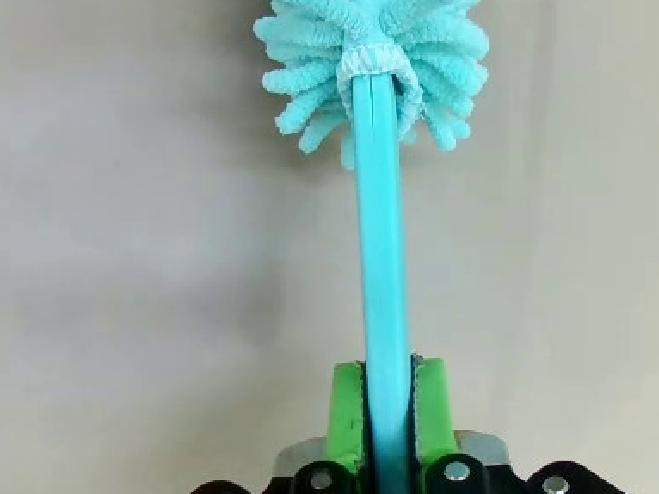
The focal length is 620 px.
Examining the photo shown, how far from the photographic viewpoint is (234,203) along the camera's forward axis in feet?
0.758

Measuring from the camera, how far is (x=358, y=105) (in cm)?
13.8

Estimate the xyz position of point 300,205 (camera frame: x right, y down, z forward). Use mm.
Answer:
(-11, -16, 238)

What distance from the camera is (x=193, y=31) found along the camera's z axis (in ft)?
0.756

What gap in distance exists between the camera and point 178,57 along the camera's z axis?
0.750 feet

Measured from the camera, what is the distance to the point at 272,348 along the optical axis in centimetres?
23.1

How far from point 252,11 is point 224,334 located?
0.418ft

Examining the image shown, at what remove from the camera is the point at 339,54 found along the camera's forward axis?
148mm

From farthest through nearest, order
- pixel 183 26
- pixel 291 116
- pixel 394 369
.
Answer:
pixel 183 26, pixel 291 116, pixel 394 369

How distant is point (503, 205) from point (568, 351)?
7.4 cm

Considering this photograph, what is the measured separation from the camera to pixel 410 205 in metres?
0.250

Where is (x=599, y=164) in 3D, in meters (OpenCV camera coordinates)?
(0.130, -0.039, 0.281)

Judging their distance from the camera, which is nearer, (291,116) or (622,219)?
(291,116)

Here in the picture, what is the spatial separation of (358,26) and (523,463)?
206mm

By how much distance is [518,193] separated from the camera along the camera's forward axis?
0.266 metres

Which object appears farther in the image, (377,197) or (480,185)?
(480,185)

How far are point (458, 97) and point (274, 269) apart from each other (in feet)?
0.346

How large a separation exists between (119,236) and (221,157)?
48 mm

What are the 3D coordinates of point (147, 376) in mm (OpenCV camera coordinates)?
(-66, 47, 218)

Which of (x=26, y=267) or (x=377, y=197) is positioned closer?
(x=377, y=197)

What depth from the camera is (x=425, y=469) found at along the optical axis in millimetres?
107

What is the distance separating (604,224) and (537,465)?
117 mm

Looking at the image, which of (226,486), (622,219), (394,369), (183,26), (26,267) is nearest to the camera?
(226,486)
